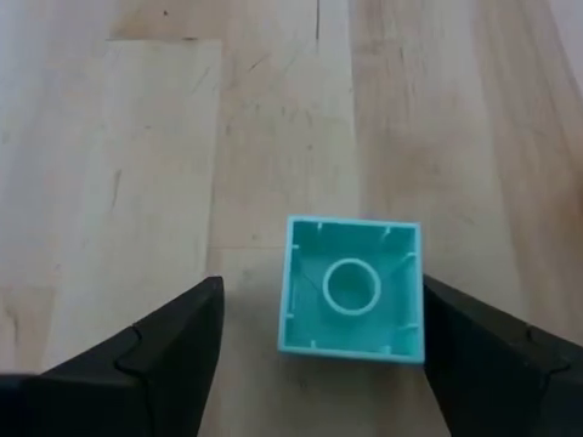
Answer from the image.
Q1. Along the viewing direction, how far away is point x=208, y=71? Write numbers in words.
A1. One hundred thirty-nine millimetres

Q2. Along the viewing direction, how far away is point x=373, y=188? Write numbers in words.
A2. One hundred twenty-two millimetres

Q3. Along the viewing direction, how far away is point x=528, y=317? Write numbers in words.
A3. One hundred nine millimetres

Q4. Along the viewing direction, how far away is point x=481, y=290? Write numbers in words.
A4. One hundred eleven millimetres

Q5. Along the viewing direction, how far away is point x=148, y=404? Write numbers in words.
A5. Sixty millimetres

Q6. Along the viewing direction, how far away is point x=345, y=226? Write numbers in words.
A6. Ninety-one millimetres

